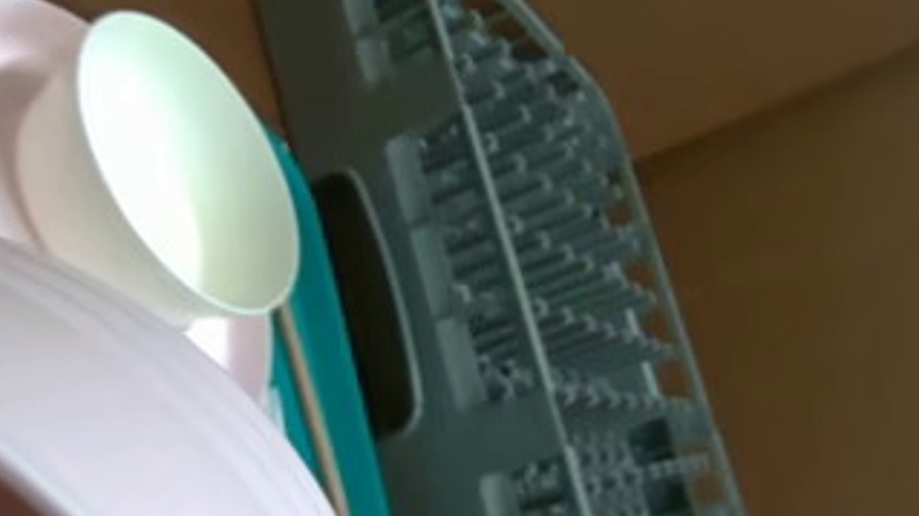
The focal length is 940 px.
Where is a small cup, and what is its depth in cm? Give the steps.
Location: (145, 162)
Edge pixels: (45, 89), (292, 279)
Size in the image = √((292 - 45)² + (279 - 89)²) = 312 px
Actual size ≈ 11.5 cm
Distance = focal length · actual size / size in the image = 940 · 11.5 / 312 = 34.6 cm
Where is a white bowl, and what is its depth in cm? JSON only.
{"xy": [56, 503], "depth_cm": 6.3}
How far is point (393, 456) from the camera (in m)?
0.505
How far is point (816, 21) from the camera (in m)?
0.923
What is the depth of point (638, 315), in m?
0.927
